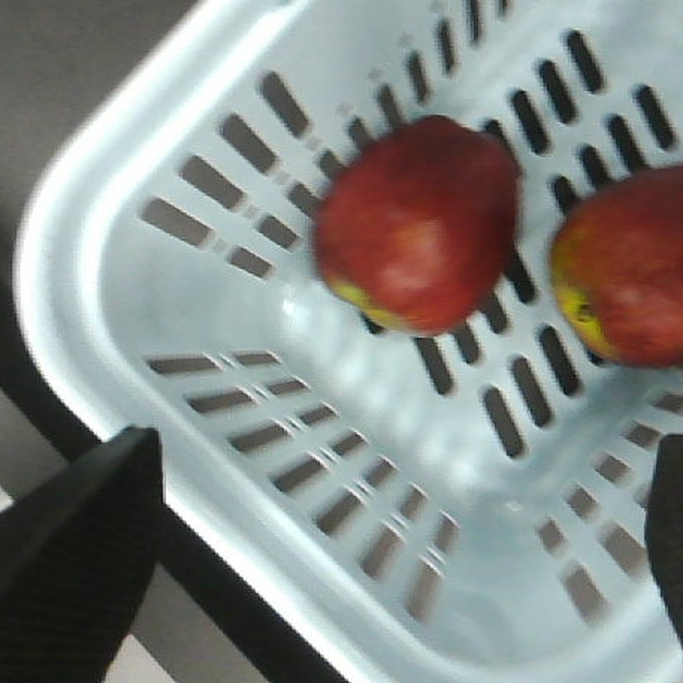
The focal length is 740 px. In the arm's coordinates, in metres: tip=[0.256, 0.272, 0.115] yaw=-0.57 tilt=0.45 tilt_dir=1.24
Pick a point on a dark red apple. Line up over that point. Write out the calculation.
Dark red apple: pixel (416, 226)
Spot straight below the gripper: (460, 401)
Offset right in the picture ≈ -0.015 m
Offset up in the picture ≈ 0.065 m
Picture right, in the arm's axes = (cos(yaw), sin(yaw)) = (cos(-0.57), sin(-0.57)) = (0.842, -0.540)
Picture up, in the arm's axes = (-sin(yaw), cos(yaw)) = (0.540, 0.842)
Move = offset right × picture right + offset up × picture up = -0.015 × (0.842, -0.540) + 0.065 × (0.540, 0.842) = (0.022, 0.063) m
New position = tip + move = (0.256, 0.272) + (0.022, 0.063) = (0.278, 0.335) m
Distance to move = √(0.022² + 0.063²) = 0.067 m
Lined up before moving (within 0.02 m)? 0.067 ≥ 0.02, so no
